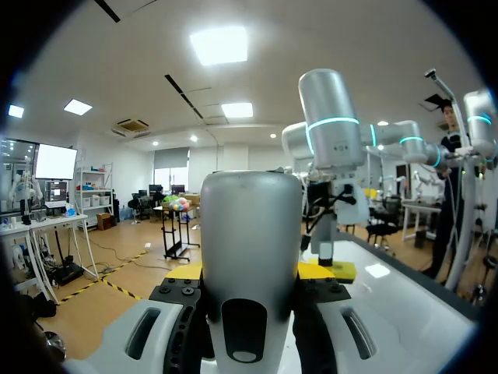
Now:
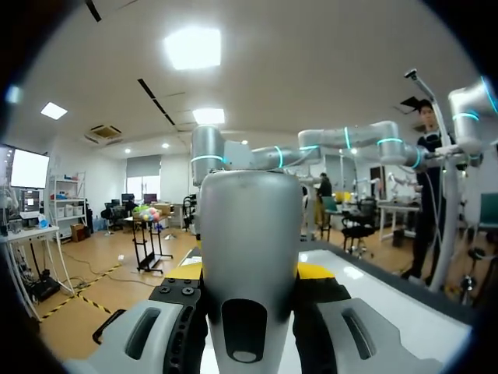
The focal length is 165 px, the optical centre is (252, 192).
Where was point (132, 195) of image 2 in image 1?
[160, 186]
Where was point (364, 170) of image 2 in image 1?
[390, 167]
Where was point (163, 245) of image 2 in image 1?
[190, 234]
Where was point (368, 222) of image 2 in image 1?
[392, 220]
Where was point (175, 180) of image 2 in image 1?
[204, 172]
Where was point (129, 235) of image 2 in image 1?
[156, 224]
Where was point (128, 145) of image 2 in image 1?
[155, 138]
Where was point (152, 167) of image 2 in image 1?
[180, 159]
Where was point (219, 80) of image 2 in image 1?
[247, 75]
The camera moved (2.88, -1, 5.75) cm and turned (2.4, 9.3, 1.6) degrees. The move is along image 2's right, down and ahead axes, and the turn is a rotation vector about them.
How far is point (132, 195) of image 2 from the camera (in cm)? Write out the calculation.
Match in image 1: (160, 186)
Lens distortion: too large to triangulate
Depth by eye ~ 418.9 cm
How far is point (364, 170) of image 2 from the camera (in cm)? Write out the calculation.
Match in image 1: (390, 167)
Lens distortion: too large to triangulate
Depth by eye ~ 456.9 cm
